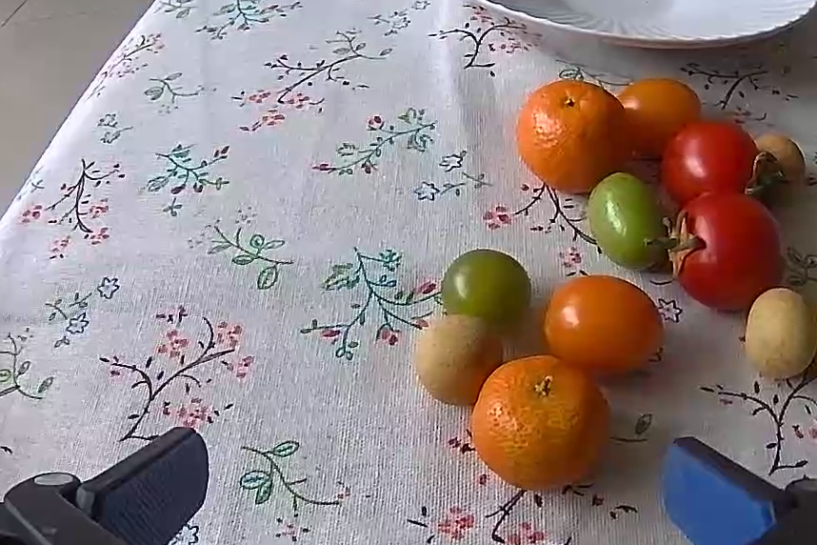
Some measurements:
So the gripper opens to 8 centimetres. Is the orange at [538, 416] narrow enough for it?
A. Yes B. No
Answer: A. Yes
The camera is staying still. Which way should the orange at [538, 416] move so it's centred from side to side in the photo?
A. left B. right
Answer: A. left
Looking at this image, is the green fruit at [627, 223] too wide for a gripper whose fingers open to 1 centimetre?
A. No B. Yes
Answer: B. Yes
To bring the orange at [538, 416] over to the green fruit at [627, 223], does the robot need to move it down or up in the image?
A. up B. down
Answer: A. up
